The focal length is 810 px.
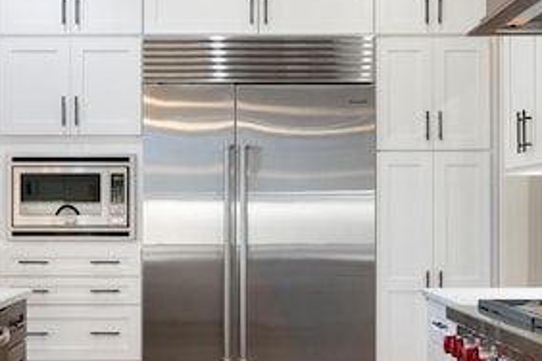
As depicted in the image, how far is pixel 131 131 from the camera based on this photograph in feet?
14.3

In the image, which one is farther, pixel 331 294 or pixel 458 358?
pixel 331 294

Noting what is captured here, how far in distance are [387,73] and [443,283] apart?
117cm

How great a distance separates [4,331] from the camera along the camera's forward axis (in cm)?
281

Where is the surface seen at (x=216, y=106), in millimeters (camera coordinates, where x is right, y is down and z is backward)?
(-297, -395, -4357)

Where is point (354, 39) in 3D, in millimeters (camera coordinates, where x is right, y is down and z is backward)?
(447, -760, -4442)

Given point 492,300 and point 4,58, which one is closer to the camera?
point 492,300

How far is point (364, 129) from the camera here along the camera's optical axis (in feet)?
14.5

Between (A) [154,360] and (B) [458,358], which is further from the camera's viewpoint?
(A) [154,360]

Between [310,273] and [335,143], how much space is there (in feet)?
2.35

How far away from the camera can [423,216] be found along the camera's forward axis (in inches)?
174

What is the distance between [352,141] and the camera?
173 inches

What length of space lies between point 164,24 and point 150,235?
1.15m

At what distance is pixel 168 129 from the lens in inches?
171

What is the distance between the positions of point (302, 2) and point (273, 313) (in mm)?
1691

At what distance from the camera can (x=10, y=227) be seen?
14.2 feet

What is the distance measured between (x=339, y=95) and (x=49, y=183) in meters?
1.64

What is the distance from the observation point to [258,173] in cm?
435

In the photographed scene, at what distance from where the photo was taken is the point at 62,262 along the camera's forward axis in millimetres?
4311

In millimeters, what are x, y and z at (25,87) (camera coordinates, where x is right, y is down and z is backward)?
(-1334, -506, -4365)

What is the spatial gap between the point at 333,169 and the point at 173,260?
98cm
